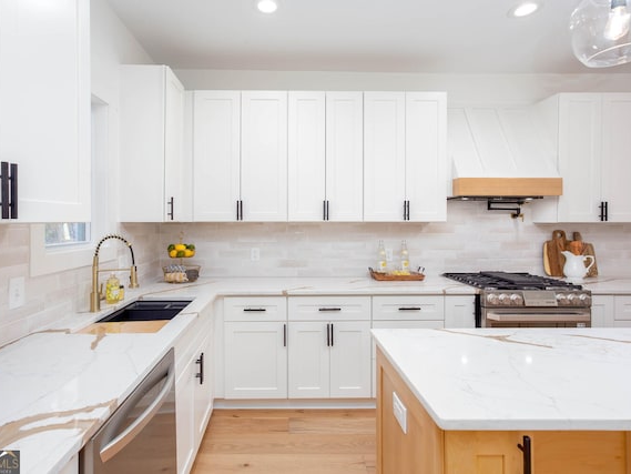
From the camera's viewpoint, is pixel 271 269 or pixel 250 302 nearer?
pixel 250 302

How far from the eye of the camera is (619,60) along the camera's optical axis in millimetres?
1446

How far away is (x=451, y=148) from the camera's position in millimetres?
3133

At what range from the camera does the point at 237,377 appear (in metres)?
2.66

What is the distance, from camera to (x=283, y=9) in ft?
7.70

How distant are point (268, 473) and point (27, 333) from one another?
144 centimetres

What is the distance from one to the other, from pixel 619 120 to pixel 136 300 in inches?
155

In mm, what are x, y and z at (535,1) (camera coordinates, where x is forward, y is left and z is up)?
(2305, -1345, 1444)

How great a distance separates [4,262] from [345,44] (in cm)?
255

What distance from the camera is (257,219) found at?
2.96 meters

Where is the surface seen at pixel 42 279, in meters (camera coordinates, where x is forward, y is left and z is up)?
(1.68, 1.27, -0.20)

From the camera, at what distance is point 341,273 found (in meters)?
3.35

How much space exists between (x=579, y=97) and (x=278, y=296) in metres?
2.94

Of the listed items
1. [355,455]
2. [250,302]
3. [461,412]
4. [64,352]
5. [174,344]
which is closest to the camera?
[461,412]

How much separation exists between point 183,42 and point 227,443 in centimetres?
285

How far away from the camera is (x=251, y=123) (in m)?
2.93

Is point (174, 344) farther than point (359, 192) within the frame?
No

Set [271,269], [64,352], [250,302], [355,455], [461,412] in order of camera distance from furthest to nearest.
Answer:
1. [271,269]
2. [250,302]
3. [355,455]
4. [64,352]
5. [461,412]

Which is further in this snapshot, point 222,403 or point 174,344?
point 222,403

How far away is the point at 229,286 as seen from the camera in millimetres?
2784

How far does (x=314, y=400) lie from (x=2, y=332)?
2.00 metres

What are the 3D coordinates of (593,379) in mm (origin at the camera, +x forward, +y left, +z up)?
(1115, -821, -420)

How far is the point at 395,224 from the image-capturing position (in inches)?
133
